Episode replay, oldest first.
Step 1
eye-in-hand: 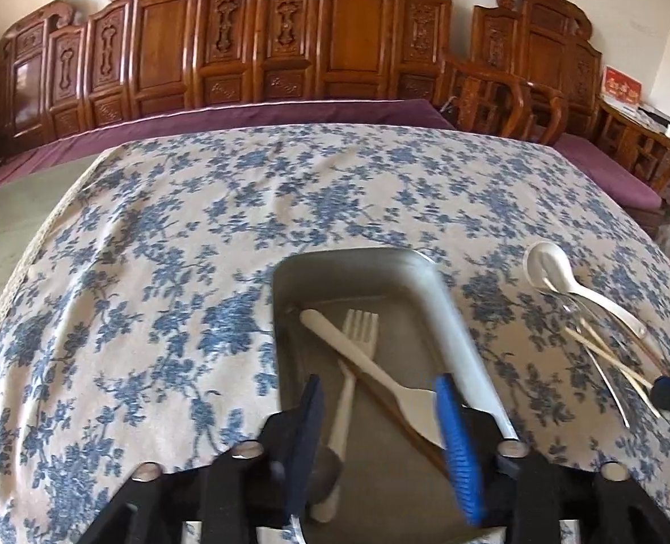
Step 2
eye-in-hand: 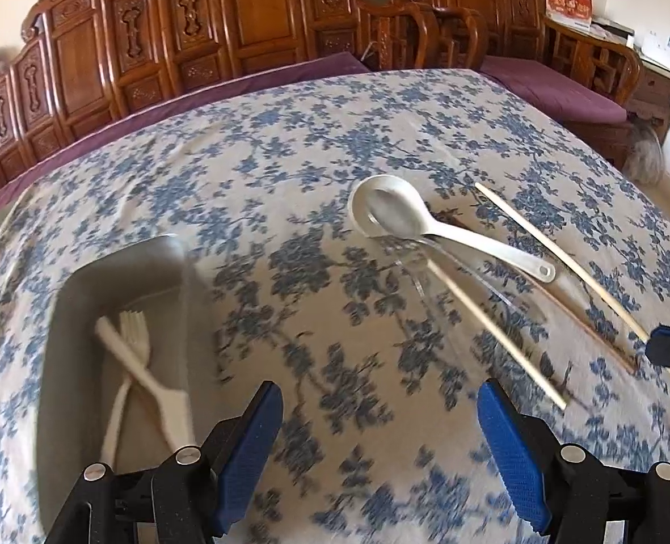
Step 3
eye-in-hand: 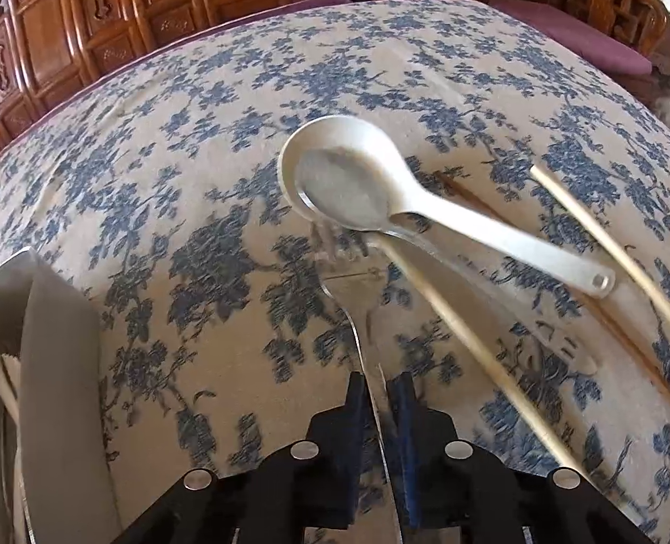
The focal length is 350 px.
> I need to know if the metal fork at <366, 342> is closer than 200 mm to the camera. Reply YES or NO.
YES.
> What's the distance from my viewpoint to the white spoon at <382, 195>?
About 165 mm.
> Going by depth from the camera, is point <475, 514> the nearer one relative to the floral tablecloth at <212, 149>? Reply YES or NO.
YES.
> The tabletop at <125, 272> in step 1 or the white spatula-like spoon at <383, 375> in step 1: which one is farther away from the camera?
The tabletop is the more distant one.
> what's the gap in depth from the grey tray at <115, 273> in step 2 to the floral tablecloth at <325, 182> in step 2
107 mm.
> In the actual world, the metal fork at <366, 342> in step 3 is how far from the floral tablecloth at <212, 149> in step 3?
About 178 mm apart.
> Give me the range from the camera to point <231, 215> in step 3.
188 mm, roughly.
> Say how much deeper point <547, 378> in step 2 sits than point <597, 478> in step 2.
Point <547, 378> in step 2 is 135 mm farther back.
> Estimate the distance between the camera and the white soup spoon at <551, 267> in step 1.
The depth is 316 mm.
